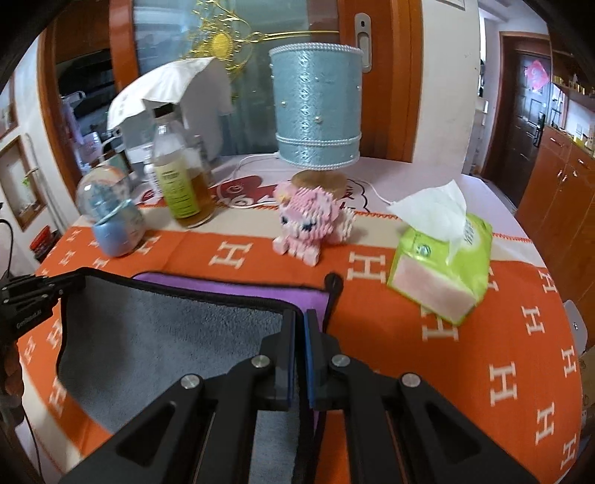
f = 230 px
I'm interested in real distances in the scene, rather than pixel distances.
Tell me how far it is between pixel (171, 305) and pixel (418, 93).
0.603 metres.
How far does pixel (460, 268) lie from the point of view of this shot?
0.171 metres.
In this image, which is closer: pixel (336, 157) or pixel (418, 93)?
Pixel (336, 157).
